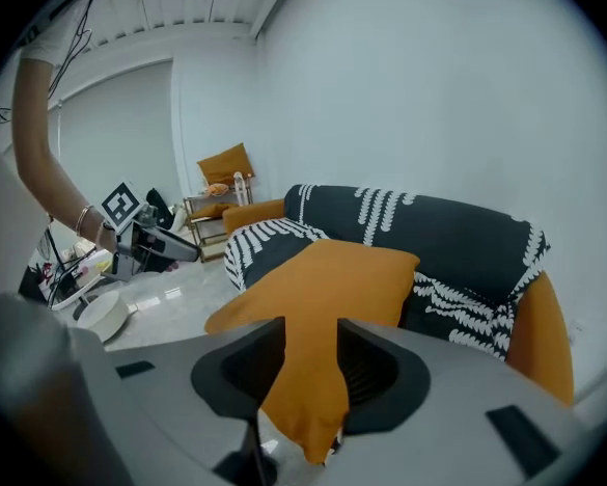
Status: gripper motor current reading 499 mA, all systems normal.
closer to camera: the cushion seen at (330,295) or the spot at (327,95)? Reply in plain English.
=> Between the cushion seen at (330,295) and the spot at (327,95), the one more in the foreground is the cushion seen at (330,295).
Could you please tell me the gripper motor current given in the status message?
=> It is 499 mA.
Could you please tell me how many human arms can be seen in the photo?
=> There is one human arm in view.
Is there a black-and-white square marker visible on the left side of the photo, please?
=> Yes, there is a black-and-white square marker on the left.
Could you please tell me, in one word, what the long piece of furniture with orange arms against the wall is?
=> Sofa
